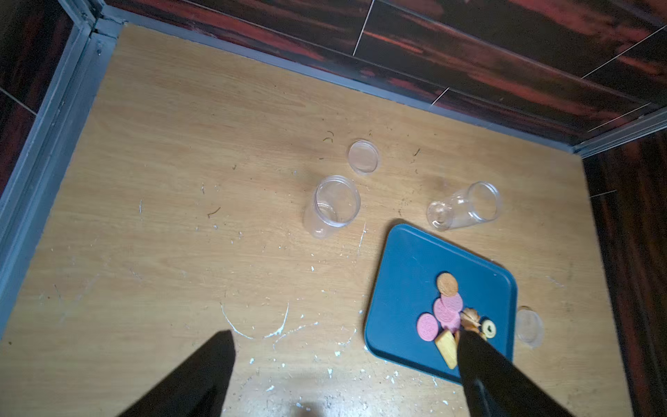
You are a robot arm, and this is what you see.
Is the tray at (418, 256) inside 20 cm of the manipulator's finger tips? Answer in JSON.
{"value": false}
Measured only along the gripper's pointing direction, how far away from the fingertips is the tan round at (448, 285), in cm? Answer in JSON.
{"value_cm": 27.3}
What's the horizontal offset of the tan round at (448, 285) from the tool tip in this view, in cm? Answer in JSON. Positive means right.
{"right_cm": 20.2}
